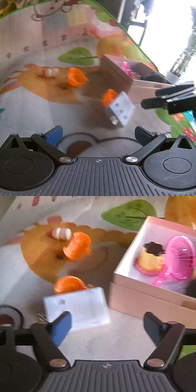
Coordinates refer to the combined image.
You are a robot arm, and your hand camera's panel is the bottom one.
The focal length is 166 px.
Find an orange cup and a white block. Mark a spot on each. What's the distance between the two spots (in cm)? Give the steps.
Orange cup: at (69, 284), depth ~ 23.4 cm
White block: at (80, 309), depth ~ 20.3 cm
Offset in the image plane ~ 3.7 cm
Depth offset = 23.4 - 20.3 = 3.1 cm
Distance = sqrt(offset in the image plane**2 + depth offset**2) = sqrt(3.7**2 + 3.1**2) = 4.8 cm
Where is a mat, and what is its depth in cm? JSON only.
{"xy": [126, 338], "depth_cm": 20.4}
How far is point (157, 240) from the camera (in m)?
0.334
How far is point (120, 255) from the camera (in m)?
0.327
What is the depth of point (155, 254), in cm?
26.6
